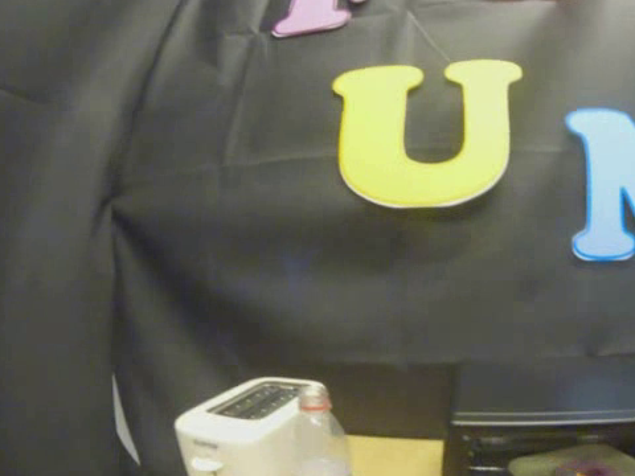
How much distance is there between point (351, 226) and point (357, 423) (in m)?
0.409

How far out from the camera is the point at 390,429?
696 millimetres

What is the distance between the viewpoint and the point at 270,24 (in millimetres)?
939

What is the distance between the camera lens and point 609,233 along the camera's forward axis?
1.936 feet

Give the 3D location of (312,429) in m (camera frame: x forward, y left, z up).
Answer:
(0.373, 0.014, -0.206)

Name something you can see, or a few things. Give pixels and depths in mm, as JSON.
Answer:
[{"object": "oven", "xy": [582, 436], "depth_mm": 281}, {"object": "toaster", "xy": [245, 450], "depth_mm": 392}, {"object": "bottle", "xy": [322, 447], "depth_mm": 365}]

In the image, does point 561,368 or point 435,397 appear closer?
point 561,368

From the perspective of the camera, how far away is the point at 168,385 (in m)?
0.825

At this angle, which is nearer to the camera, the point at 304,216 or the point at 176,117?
the point at 304,216

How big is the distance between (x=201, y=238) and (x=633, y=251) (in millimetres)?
799

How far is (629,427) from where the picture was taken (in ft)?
0.864

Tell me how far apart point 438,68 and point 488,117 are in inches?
6.75

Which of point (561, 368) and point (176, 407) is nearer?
point (561, 368)

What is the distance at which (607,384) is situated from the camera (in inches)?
14.32

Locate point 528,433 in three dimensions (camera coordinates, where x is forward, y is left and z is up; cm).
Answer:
(30.2, -17.9, -19.7)

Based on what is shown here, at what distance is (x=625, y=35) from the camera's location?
0.637 metres

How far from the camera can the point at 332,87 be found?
2.697 ft

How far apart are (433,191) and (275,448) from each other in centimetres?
51.3
